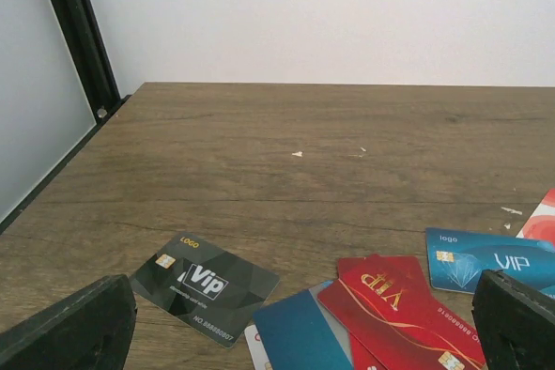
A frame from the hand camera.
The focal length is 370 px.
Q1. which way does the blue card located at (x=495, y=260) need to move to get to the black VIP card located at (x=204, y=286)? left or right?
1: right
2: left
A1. 2: left

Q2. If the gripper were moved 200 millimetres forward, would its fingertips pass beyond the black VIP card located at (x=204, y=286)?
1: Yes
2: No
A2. 1: Yes

